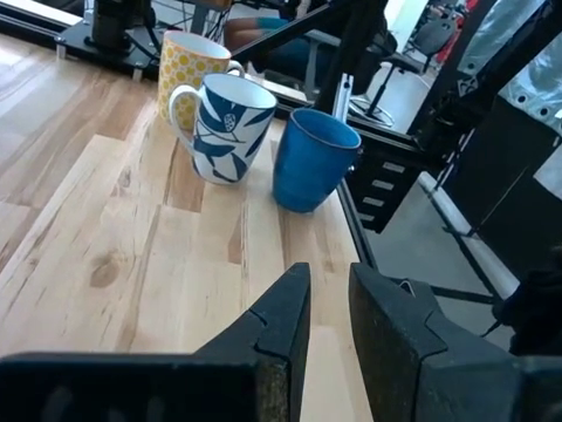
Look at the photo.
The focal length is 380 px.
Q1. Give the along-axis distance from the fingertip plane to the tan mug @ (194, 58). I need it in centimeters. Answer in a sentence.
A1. Moving straight along its axis, the tool tip reaches the level of the tan mug @ (194, 58) after 39.9 centimeters.

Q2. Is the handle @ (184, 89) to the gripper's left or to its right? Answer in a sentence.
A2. With respect to the fingers, the handle @ (184, 89) is located on the left.

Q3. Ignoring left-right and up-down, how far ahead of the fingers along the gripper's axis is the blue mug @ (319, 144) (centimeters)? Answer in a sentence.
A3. The forward distance from the fingertips along the gripper's axis to the blue mug @ (319, 144) is 30.4 centimeters.

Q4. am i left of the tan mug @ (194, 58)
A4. No.

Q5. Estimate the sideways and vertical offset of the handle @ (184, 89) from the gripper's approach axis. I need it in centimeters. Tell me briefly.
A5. You'd move 13.1 centimeters to the left and 4.3 centimeters up.

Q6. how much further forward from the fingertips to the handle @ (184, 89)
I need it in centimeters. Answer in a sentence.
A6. The approach depth from the fingertips to the handle @ (184, 89) is about 31.5 centimeters.

